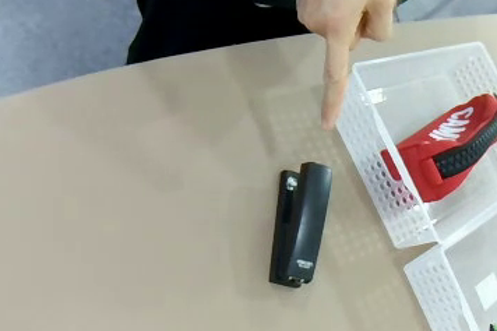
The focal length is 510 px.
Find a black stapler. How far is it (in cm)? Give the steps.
Location: (303, 197)
Opposite edges: (293, 287), (307, 162)
Apparent size = √((307 − 293)² + (287 − 162)²) = 126 px
True size ≈ 11.9 cm
Depth = focal length × true size / apparent size = 510 × 11.9 / 126 = 48.2 cm
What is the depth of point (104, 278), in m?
0.396
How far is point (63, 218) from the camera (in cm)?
39.2
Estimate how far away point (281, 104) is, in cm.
55.1
